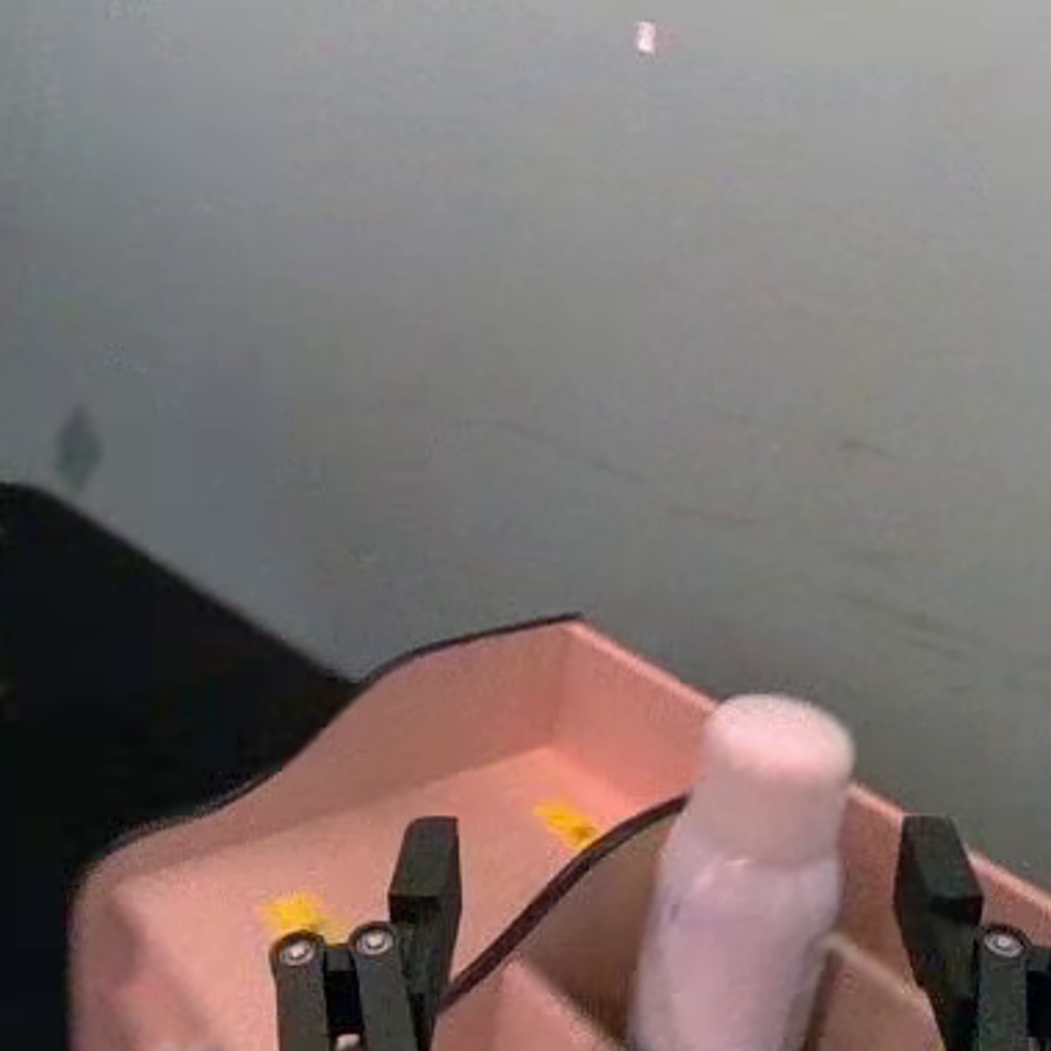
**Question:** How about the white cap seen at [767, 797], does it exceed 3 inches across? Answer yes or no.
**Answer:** No

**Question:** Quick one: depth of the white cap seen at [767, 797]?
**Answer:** About 9.5 inches

